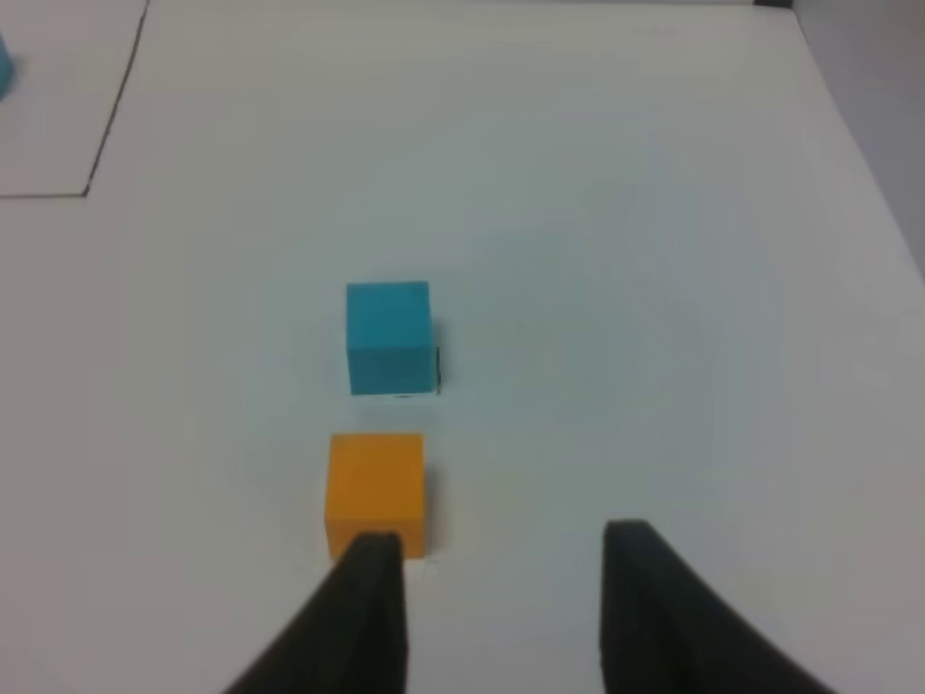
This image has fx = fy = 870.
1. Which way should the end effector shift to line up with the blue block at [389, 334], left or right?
left
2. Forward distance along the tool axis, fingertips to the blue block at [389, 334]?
27.7 cm
